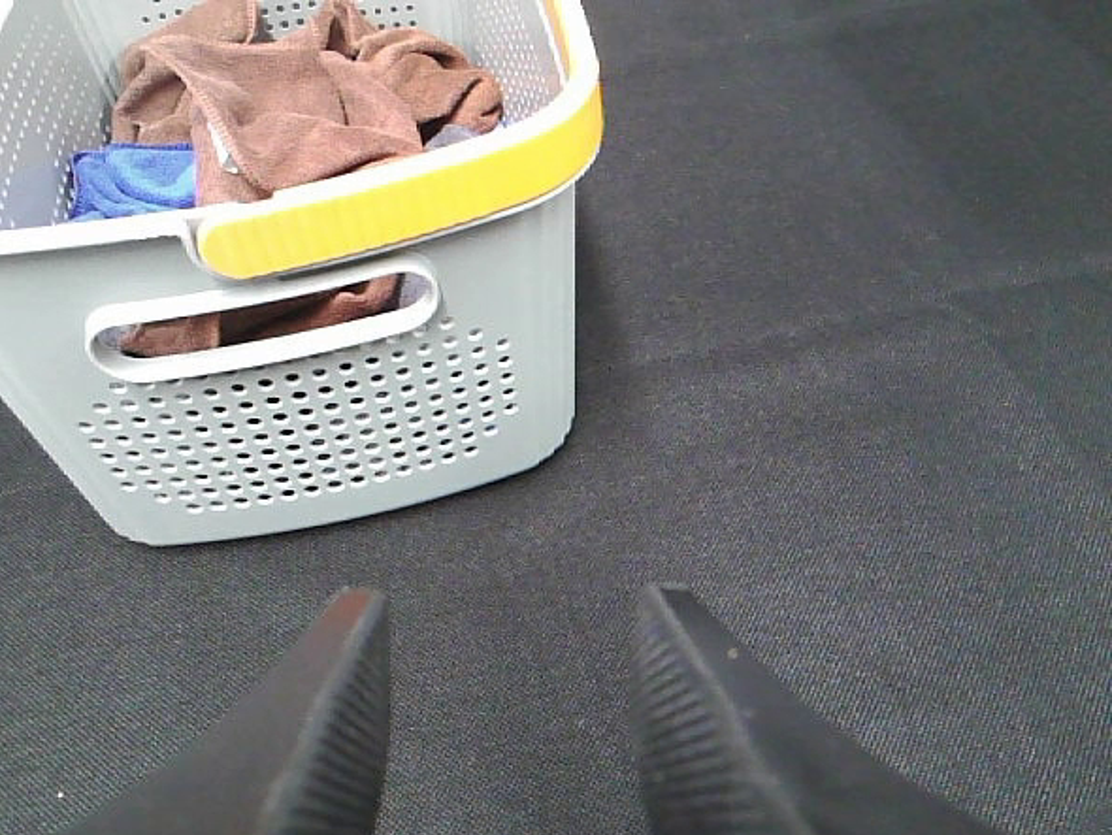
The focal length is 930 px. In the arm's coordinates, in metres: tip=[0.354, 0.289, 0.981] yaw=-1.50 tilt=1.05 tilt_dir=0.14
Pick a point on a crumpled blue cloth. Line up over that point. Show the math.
Crumpled blue cloth: at (129, 180)
Spot straight below the gripper: below the picture
Gap right in the picture ≈ -0.215 m
Gap up in the picture ≈ 0.351 m
Picture right, in the arm's axes = (cos(yaw), sin(yaw)) = (cos(-1.50), sin(-1.50)) = (0.071, -0.997)
Picture up, in the arm's axes = (-sin(yaw), cos(yaw)) = (0.997, 0.071)
Move = gap right * picture right + gap up * picture up = -0.215 * (0.071, -0.997) + 0.351 * (0.997, 0.071) = (0.335, 0.239) m
Goal = tip + move = (0.354, 0.289) + (0.335, 0.239) = (0.689, 0.528) m
Distance to move = sqrt(0.335^2 + 0.239^2) = 0.412 m
Lined up before the move (within 0.02 m)? 0.412 >= 0.02, so no
